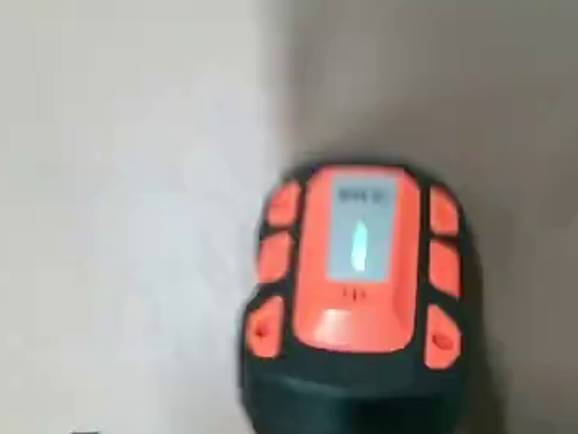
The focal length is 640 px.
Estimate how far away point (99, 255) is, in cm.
27.0
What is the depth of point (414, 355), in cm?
18.7
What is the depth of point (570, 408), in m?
0.273
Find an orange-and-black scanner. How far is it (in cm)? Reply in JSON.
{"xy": [363, 311], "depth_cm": 19.1}
